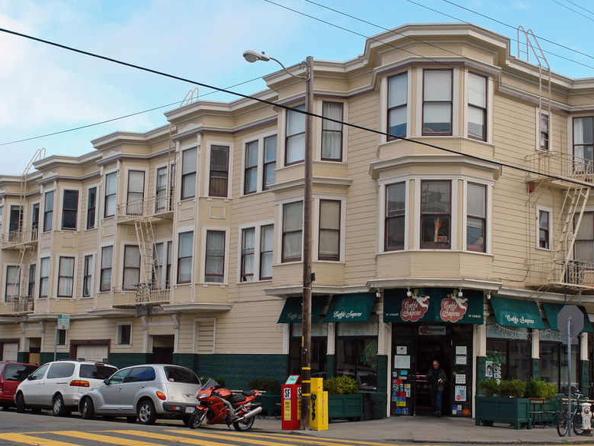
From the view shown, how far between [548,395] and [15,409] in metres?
17.7

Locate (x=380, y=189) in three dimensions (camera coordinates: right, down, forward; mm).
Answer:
(2509, -1013, 23902)

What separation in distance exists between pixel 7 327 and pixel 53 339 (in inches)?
230

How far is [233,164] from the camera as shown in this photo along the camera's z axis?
30190 millimetres

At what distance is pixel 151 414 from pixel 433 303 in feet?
27.1

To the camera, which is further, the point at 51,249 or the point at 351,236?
the point at 51,249

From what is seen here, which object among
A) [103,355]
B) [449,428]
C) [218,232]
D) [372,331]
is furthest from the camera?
[103,355]

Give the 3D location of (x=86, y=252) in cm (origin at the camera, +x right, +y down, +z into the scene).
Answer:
(-988, 140, 3766)

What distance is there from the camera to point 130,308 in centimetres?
3374

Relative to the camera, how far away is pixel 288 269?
25884mm

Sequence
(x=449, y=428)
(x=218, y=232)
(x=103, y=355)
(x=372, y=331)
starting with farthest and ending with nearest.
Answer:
1. (x=103, y=355)
2. (x=218, y=232)
3. (x=372, y=331)
4. (x=449, y=428)

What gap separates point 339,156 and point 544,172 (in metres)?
6.62

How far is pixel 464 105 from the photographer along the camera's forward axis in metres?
23.3

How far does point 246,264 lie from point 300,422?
10.2 m

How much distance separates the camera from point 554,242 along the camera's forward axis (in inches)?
1015

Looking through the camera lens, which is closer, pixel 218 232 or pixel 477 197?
pixel 477 197

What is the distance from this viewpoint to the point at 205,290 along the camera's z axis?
29.5m

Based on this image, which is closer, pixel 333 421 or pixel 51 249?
pixel 333 421

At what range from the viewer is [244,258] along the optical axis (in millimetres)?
29350

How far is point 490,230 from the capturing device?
915 inches

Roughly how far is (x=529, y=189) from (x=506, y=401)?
25.2ft

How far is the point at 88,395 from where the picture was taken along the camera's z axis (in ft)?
71.9

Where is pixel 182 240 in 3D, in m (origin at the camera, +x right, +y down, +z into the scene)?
(-4.40, 0.68, 30.70)
